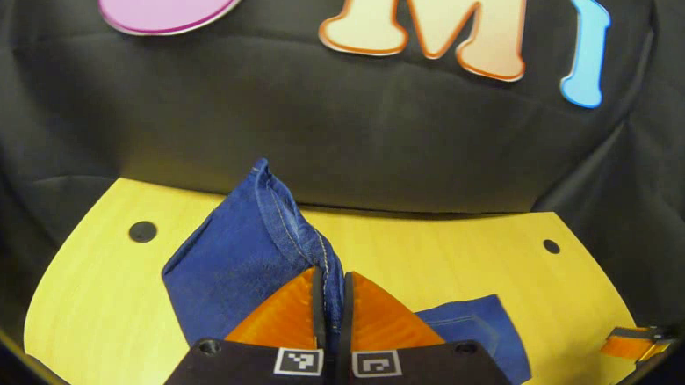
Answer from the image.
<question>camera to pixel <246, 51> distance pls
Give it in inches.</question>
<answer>Approximately 11.8 in.</answer>
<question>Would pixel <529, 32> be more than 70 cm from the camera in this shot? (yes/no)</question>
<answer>no</answer>
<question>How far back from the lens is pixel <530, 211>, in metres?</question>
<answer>I'd say 0.634 m.</answer>
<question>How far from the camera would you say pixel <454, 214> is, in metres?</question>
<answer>Pixel <454, 214> sits about 0.591 m away.</answer>
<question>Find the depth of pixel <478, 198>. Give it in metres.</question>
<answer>0.540 m from the camera.</answer>
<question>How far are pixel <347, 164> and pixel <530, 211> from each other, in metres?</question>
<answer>Estimated: 0.546 m.</answer>
